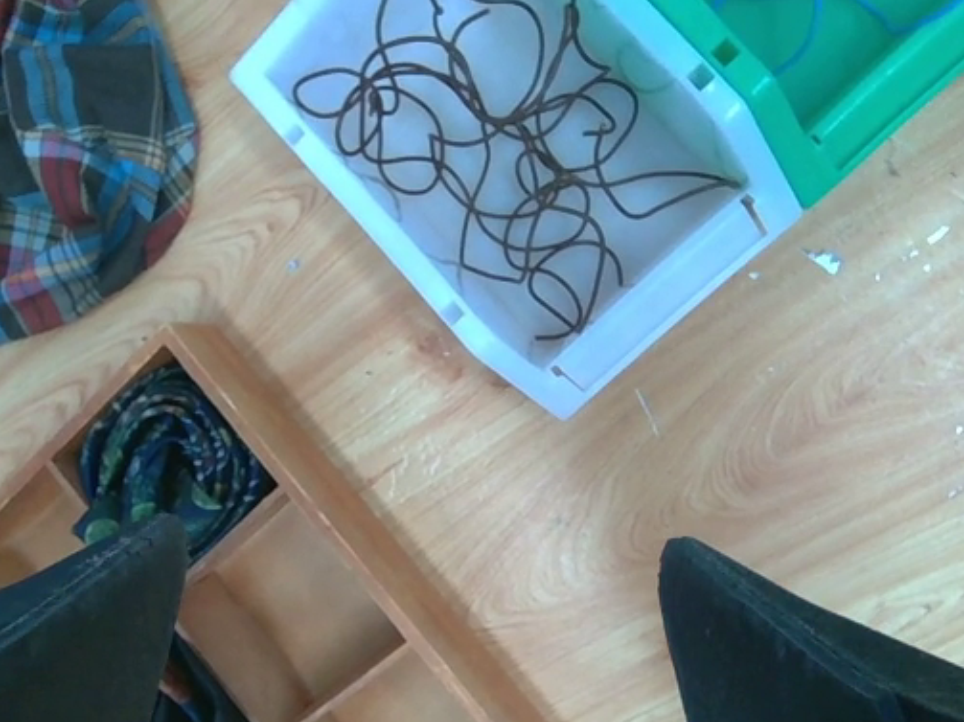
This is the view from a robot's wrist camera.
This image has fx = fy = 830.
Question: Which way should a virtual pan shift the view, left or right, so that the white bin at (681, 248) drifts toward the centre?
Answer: right

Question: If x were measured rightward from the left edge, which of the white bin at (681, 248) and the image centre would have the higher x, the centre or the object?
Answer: the object

